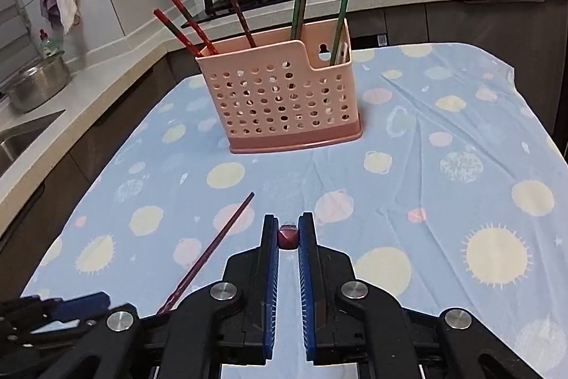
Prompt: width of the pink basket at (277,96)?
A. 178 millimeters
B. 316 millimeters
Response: A

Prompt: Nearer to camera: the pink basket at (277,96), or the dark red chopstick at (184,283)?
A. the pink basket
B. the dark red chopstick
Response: B

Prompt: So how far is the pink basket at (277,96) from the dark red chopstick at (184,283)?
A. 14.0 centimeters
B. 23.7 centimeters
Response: B

